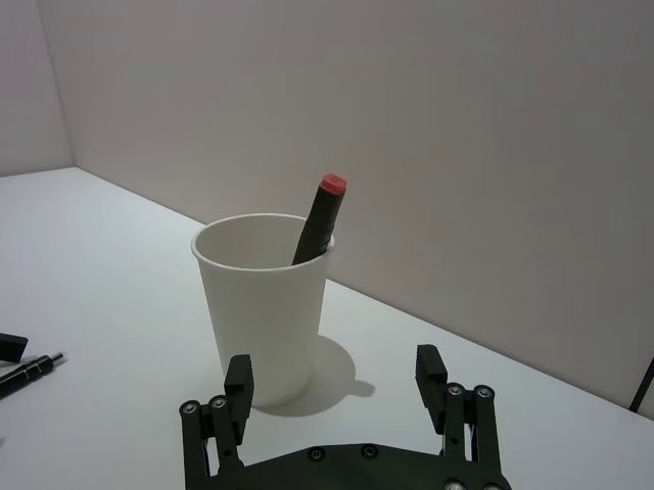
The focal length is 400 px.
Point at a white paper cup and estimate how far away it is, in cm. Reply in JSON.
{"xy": [264, 300], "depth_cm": 22.4}
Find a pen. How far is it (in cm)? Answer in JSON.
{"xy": [319, 225], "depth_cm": 22.1}
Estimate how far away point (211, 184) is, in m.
0.527
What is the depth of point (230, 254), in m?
0.274
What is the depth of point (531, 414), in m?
0.260
